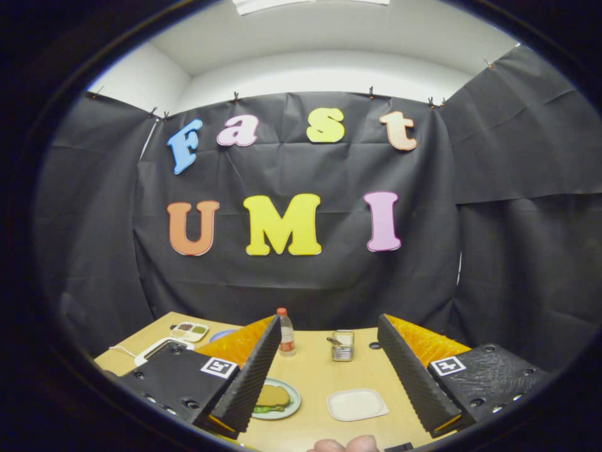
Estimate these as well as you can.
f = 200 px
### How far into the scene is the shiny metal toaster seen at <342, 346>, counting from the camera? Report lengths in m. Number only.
0.540

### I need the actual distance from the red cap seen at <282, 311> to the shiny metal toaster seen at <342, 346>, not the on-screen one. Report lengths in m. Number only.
0.240

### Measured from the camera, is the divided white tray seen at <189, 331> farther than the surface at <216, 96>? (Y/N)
N.

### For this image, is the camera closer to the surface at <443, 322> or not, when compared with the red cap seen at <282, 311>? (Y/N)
N.

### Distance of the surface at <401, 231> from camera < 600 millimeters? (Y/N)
N.

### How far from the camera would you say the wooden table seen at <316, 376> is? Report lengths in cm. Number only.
45.2

